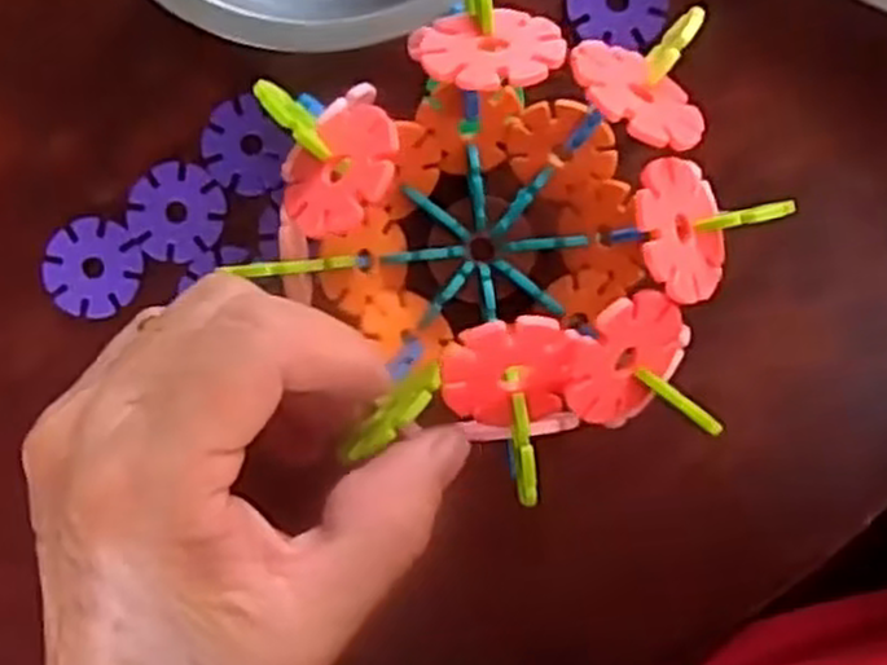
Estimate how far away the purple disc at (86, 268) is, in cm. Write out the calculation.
Edges: (41, 267), (145, 267)
Actual size: about 3.3 cm
Size in pixels = 145 - 41 = 104 px
Focal length: about 990 px
Distance from the camera = focal length * actual size / size in pixels = 990 * 3.3 / 104 = 31.4 cm
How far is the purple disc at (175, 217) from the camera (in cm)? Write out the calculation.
Edges: (175, 161), (176, 264)
Actual size: about 3.3 cm
Size in pixels = sqrt((176 - 175)^2 + (264 - 161)^2) = 103 px
Distance from the camera = focal length * actual size / size in pixels = 990 * 3.3 / 103 = 31.7 cm
